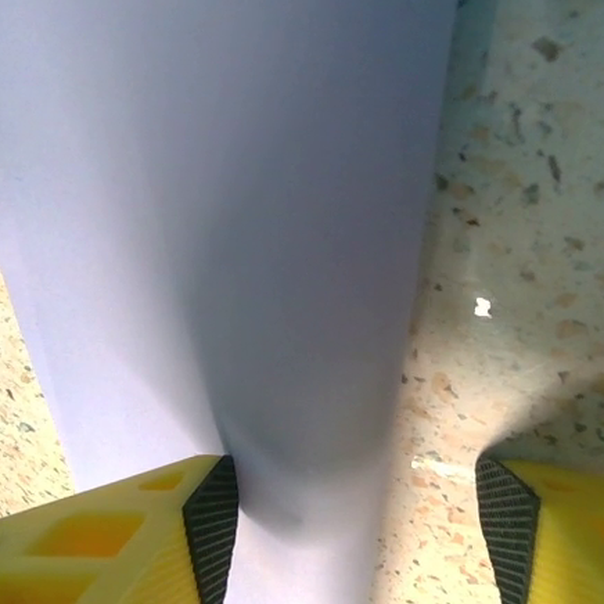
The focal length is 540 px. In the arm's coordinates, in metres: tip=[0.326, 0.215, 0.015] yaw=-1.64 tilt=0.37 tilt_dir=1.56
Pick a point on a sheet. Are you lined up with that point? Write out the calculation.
Sheet: at (214, 191)
Spot straight below the gripper: (375, 453)
Gap right in the image ≈ -0.025 m
Gap up in the image ≈ 0.047 m
Image right, in the arm's axes = (cos(yaw), sin(yaw)) = (cos(-1.64), sin(-1.64)) = (-0.069, -0.998)
Image up, in the arm's axes = (-sin(yaw), cos(yaw)) = (0.998, -0.069)
Move = gap right × image right + gap up × image up = -0.025 × (-0.069, -0.998) + 0.047 × (0.998, -0.069) = (0.049, 0.022) m
Target = tip + move = (0.326, 0.215) + (0.049, 0.022) = (0.375, 0.237) m
Distance to move = √(0.049² + 0.022²) = 0.054 m
Lined up (within 0.02 m)? 0.054 ≥ 0.02, so no
